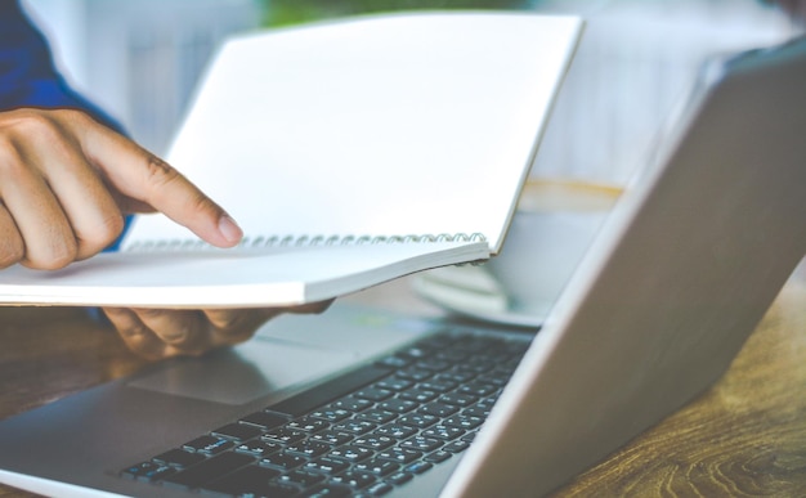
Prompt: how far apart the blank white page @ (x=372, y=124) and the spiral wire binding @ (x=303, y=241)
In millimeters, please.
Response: 77 mm.

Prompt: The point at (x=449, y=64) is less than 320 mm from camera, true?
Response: No.

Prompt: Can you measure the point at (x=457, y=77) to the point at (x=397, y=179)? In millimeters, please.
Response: 64 mm.

